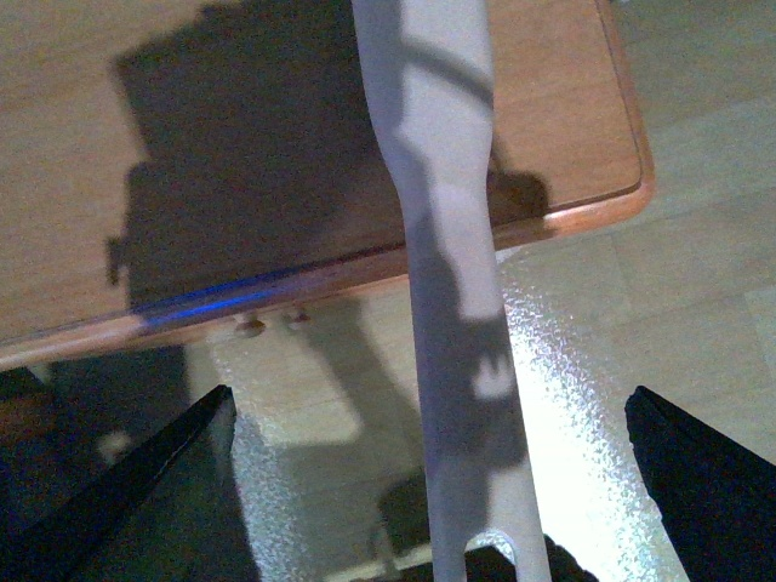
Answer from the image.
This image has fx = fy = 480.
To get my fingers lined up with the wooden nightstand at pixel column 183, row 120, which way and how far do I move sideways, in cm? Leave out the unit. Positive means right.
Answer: -9.5
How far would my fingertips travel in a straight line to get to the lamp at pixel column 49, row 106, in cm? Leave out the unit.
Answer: not found
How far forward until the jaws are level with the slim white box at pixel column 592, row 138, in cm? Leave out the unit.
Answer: not visible
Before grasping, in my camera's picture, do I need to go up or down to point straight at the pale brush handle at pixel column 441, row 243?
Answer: up
